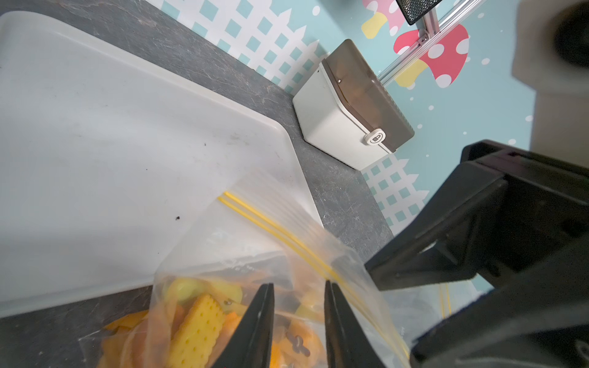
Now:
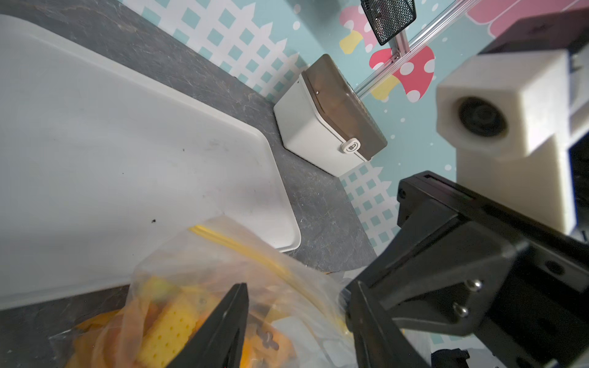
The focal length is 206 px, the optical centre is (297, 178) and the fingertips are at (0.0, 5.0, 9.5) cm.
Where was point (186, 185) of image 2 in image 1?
[208, 181]
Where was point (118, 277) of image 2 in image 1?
[144, 277]
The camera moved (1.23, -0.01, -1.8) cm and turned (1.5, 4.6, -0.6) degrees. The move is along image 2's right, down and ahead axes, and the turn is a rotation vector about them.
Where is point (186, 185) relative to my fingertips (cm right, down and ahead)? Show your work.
Match in image 1: (208, 181)
Lens distortion: small
Corrected for the turn = (208, 181) rotated by (-1.5, -4.6, 0.6) degrees = (187, 186)
Disparity in x = 187 - 186 = 1 px, too small to triangulate
Estimated depth ~ 27.4 cm
Right of the camera = (x - centre x) * depth / focal length = (186 - 297) * 27.4 / 206 = -14.8 cm
Down from the camera = (y - centre y) * depth / focal length = (185 - 178) * 27.4 / 206 = 0.9 cm
From the fingertips = (right, down, depth) - fingertips = (-14.8, 0.9, 27.4) - (0.0, 5.0, 9.5) = (-14.8, -4.1, 17.9) cm
Would closing now pinch that exact spot? no
